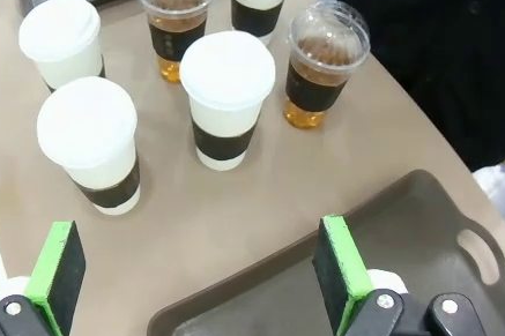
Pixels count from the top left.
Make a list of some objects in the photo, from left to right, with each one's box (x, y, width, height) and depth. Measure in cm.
- white paper cup: [37, 77, 103, 138], 34.4 cm
- white paper cup: [180, 31, 95, 140], 37.6 cm
- clear plastic cup: [284, 1, 86, 128], 40.8 cm

